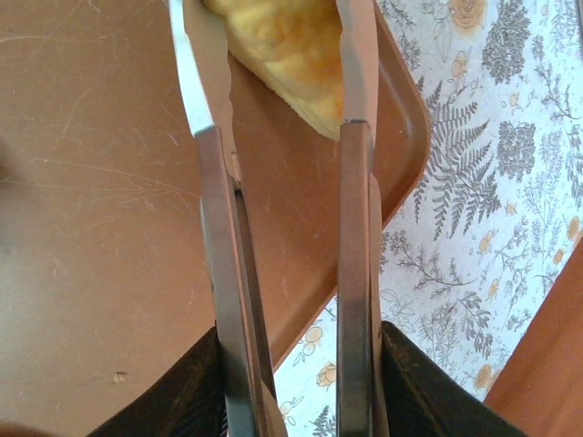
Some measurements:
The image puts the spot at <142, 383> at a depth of 17 centimetres.
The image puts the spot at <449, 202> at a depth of 27 centimetres.
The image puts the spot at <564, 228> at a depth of 39 centimetres.
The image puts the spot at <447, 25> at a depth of 22 centimetres.
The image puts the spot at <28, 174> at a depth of 12 centimetres.
